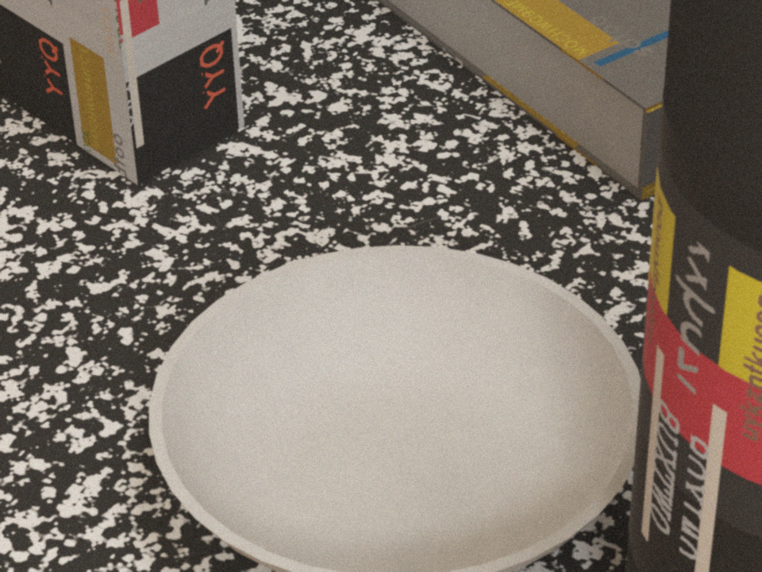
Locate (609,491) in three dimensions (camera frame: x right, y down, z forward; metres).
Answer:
(0.051, 0.046, 0.472)

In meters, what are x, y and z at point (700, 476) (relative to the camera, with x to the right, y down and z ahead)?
(0.059, 0.035, 0.394)

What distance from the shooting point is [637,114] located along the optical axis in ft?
1.91

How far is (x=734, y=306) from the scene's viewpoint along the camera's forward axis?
364 millimetres

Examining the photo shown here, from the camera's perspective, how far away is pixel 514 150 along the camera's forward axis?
0.61 m

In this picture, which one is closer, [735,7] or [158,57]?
[735,7]

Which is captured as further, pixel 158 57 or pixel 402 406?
pixel 158 57

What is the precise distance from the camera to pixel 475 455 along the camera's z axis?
512mm

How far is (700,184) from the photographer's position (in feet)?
1.18

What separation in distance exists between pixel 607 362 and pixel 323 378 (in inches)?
2.86

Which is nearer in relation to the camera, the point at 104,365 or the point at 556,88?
the point at 104,365

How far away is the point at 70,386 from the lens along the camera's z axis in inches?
21.27

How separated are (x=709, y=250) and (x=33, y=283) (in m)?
0.26

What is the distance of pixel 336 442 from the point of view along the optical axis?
1.695 ft

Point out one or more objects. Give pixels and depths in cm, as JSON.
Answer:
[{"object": "bowl", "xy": [396, 414], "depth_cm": 52.4}]

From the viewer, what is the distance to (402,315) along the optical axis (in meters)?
0.54

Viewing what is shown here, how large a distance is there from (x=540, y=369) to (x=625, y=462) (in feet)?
0.17

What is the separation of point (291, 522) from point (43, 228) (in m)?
0.14
